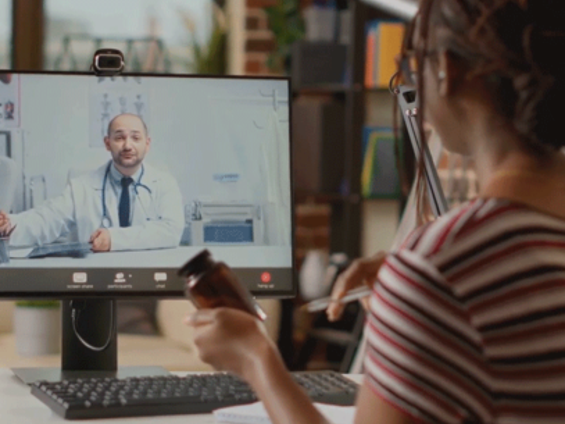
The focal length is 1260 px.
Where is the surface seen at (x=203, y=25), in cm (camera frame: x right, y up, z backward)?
(-35, 82, -559)

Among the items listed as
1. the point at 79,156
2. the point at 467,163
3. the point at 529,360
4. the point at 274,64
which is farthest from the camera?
the point at 274,64

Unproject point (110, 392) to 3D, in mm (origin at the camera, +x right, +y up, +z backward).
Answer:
(-214, -225, -1588)

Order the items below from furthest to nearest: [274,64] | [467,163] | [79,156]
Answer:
[274,64] → [467,163] → [79,156]

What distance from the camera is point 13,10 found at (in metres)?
5.48

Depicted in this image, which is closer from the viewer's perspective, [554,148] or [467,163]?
[554,148]

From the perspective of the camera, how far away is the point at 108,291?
183 centimetres

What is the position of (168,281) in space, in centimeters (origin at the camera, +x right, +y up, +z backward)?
(-16, -10, -183)

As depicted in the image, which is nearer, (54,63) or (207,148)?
(207,148)

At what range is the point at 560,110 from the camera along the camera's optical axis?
107cm

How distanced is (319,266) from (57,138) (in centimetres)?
297

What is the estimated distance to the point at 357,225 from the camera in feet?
15.3

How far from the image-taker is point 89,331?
6.10ft

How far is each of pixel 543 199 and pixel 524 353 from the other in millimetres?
136

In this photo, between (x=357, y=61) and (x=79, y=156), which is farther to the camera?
(x=357, y=61)

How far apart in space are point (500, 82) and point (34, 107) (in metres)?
0.93

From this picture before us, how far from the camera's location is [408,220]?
1.86 m

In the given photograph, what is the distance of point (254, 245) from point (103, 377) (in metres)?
0.29

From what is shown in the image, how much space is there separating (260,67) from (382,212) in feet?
3.71

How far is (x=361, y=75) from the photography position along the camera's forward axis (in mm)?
4426

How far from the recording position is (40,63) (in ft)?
18.0

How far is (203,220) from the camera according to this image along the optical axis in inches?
72.6

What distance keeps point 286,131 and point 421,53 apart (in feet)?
2.51
